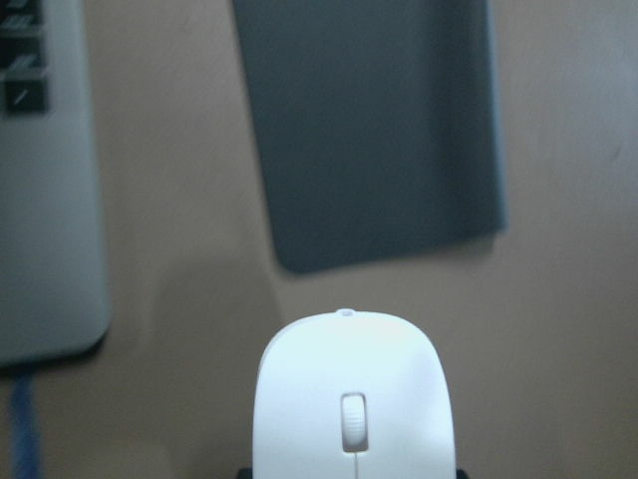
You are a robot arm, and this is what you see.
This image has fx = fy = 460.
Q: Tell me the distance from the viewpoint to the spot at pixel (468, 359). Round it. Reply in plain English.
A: That's 24 cm.
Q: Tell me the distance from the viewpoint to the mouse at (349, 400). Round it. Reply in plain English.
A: That's 13 cm.
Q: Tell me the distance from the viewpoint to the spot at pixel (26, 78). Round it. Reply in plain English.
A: That's 20 cm.
